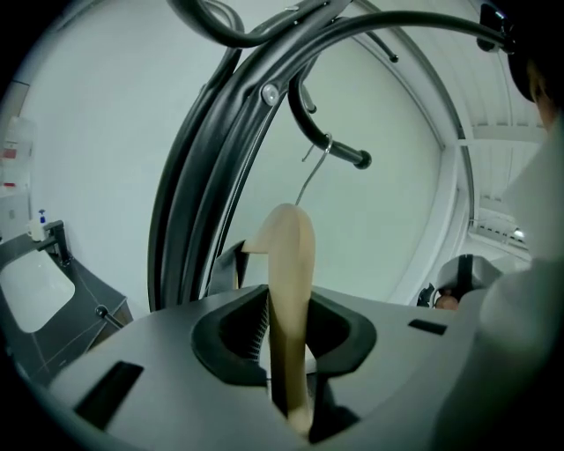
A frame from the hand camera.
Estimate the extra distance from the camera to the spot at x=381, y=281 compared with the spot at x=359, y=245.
0.171 m.

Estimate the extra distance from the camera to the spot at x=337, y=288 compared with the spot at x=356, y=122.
0.219 m.

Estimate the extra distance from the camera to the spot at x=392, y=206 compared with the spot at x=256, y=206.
0.176 m.

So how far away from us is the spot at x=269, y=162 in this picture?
0.480 m.

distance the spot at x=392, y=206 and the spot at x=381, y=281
0.594 m.

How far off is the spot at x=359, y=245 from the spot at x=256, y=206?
0.602 m.

